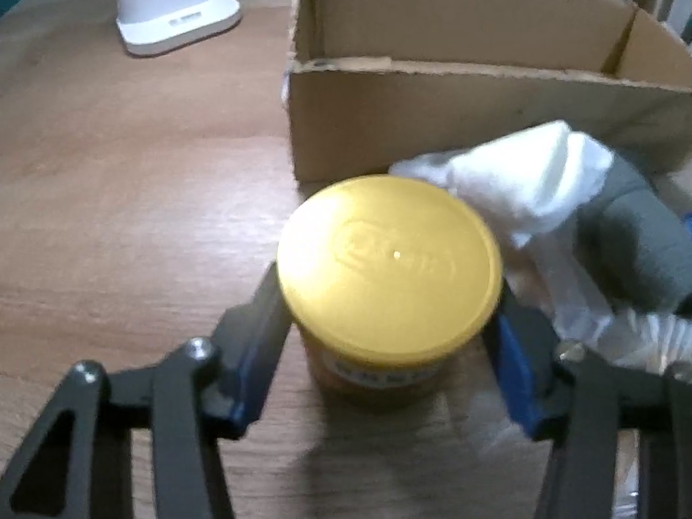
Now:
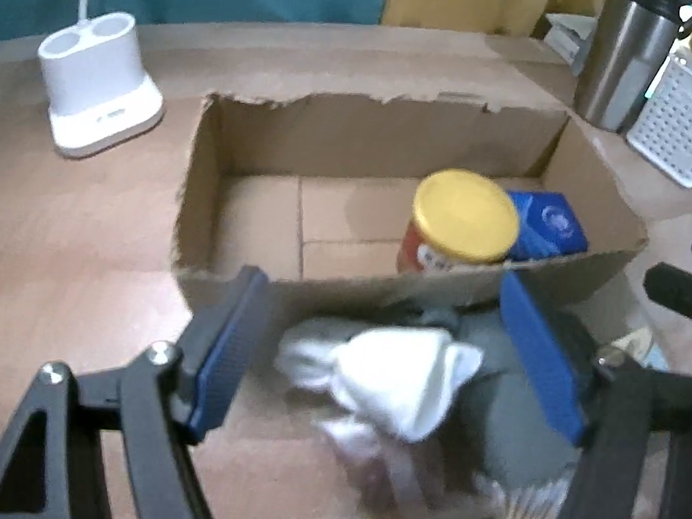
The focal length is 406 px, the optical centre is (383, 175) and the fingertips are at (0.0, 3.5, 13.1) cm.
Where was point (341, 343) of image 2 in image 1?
[456, 157]
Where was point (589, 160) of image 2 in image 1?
[662, 42]
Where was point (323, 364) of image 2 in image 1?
[436, 182]
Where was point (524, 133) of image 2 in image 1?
[599, 22]
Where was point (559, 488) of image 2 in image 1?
out of view
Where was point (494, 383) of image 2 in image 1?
[627, 200]
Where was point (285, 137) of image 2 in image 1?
[379, 15]
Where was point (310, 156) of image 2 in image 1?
[403, 37]
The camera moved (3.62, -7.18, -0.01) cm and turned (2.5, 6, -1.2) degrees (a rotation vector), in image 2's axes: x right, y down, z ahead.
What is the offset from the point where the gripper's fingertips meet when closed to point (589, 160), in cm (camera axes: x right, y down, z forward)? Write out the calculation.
Match in image 1: (662, 42)
Lens distortion: too large to triangulate
Depth by eye ≈ 26.2 cm
Right of the camera ≈ 14.6 cm
Down from the camera ≈ -1.1 cm
From the fingertips = (right, down, depth) − fingertips = (14.6, -1.1, 26.2) − (0.0, 3.5, 13.1) = (14.6, -4.6, 13.1) cm
Between the fingers? no
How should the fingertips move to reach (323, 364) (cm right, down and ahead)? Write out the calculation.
Match in image 1: (436, 182)
Lens distortion: too large to triangulate
Depth by eye ≈ 15.8 cm
Right of the camera ≈ -2.6 cm
Down from the camera ≈ 8.0 cm
From the fingertips = (right, down, depth) − fingertips = (-2.6, 8.0, 15.8) − (0.0, 3.5, 13.1) = (-2.6, 4.5, 2.7) cm
Between the fingers? no
